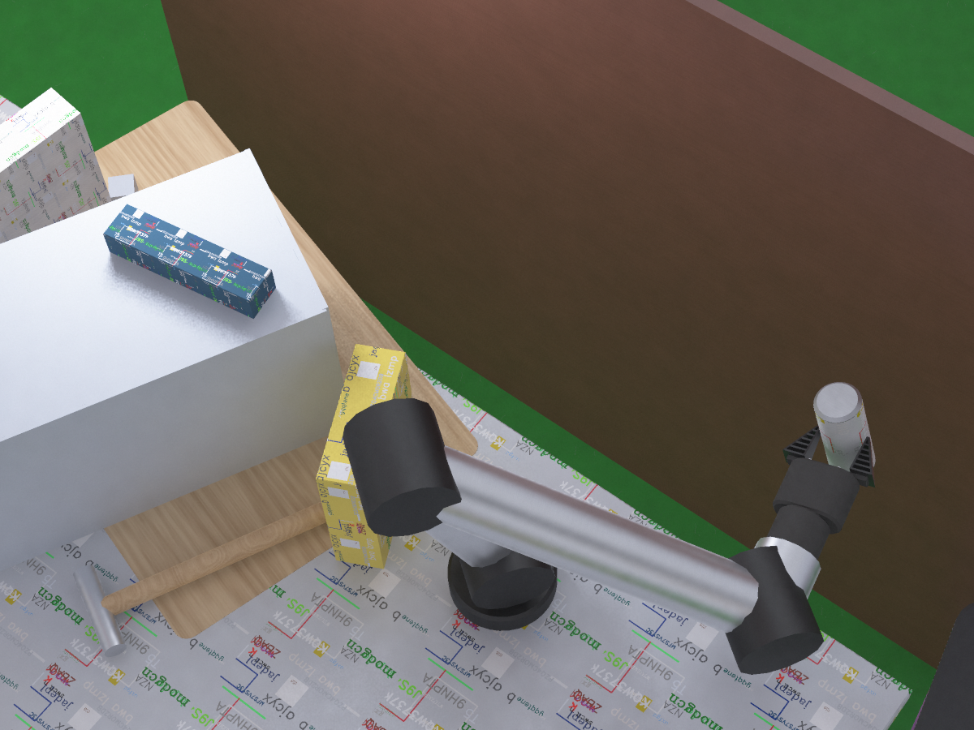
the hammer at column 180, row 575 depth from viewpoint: 2.20 m
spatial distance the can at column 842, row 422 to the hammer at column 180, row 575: 0.78 m
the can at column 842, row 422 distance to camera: 2.06 m
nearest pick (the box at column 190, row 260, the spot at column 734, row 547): the box at column 190, row 260
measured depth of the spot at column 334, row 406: 2.26 m
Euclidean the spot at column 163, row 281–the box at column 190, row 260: 0.05 m
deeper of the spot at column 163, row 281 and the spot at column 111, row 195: the spot at column 111, row 195
